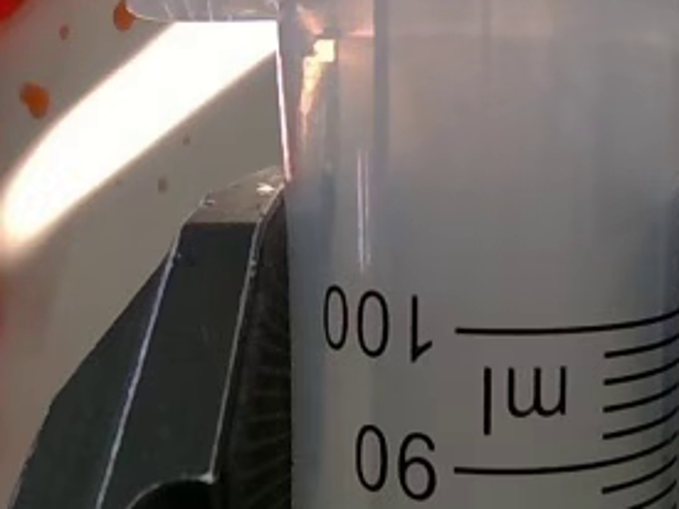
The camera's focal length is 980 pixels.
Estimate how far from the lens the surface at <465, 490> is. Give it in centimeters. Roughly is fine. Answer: Somewhere near 8 centimeters.
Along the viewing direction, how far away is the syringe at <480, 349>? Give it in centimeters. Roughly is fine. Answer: The syringe at <480, 349> sits about 7 centimeters away.
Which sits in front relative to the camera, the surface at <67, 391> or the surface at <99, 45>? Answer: I'd say the surface at <67, 391>.
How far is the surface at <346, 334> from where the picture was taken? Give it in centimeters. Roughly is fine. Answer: Somewhere near 8 centimeters.
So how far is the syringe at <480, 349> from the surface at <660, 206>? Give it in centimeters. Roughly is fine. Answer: Best guess: 2 centimeters.
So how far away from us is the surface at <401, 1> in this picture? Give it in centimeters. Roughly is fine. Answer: The camera is 7 centimeters from the surface at <401, 1>.
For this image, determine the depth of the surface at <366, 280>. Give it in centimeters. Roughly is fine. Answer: Roughly 8 centimeters from the viewpoint.
